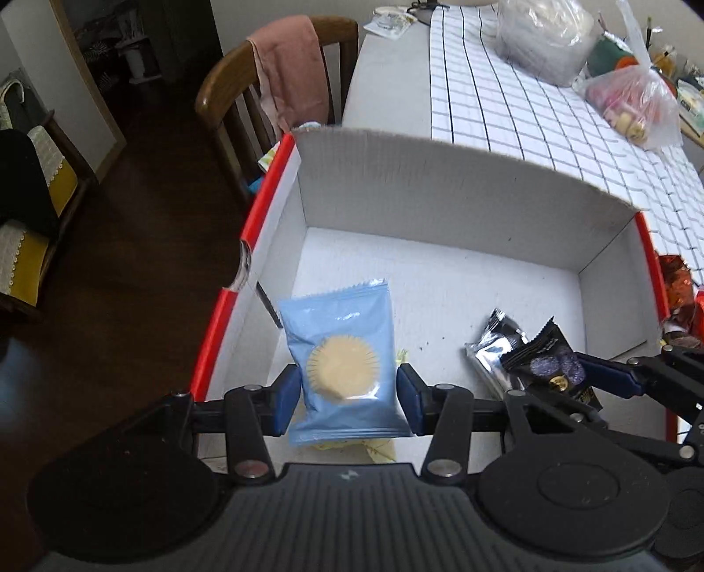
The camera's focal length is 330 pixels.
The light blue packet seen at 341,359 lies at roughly 147 millimetres from the camera.
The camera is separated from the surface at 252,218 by 165 millimetres.
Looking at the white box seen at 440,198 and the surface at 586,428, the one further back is the white box seen at 440,198.
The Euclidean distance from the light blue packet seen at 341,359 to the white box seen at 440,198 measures 151 millimetres.
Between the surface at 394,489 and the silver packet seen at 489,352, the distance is 190 millimetres.
